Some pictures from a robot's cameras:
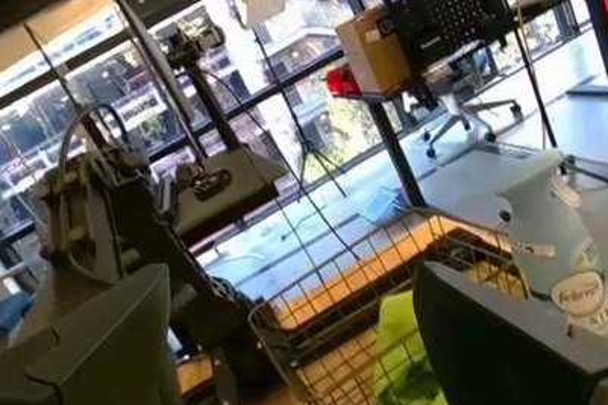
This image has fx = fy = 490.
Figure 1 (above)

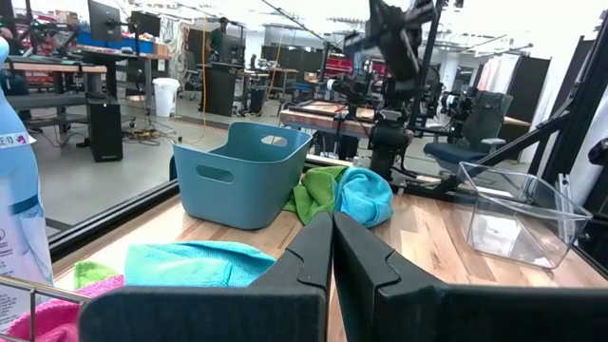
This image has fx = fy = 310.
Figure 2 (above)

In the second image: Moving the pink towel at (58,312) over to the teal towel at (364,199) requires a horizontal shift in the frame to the right.
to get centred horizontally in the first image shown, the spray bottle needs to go left.
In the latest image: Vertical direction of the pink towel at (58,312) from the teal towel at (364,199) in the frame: down
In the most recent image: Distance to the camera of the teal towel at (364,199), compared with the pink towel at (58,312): farther.
